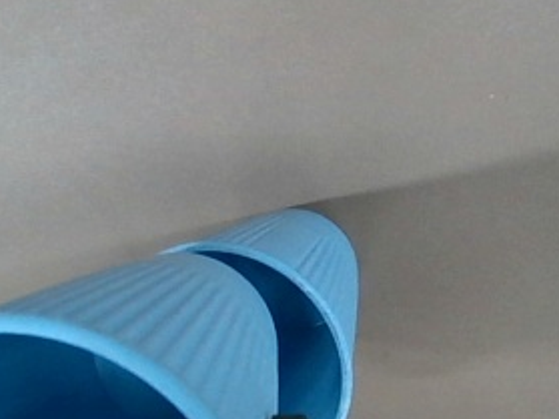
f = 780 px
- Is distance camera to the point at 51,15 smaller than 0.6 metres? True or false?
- true
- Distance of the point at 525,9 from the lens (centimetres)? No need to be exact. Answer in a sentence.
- The camera is separated from the point at 525,9 by 30 centimetres.
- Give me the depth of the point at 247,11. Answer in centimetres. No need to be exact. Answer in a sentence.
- The distance between the lens and the point at 247,11 is 32 centimetres.
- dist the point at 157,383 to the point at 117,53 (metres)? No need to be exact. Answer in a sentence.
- In the real scene, the point at 157,383 and the point at 117,53 are separated by 0.24 metres, point to point.
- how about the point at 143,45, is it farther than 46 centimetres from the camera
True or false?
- false
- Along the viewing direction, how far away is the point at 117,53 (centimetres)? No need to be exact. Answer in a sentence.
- The camera is separated from the point at 117,53 by 34 centimetres.
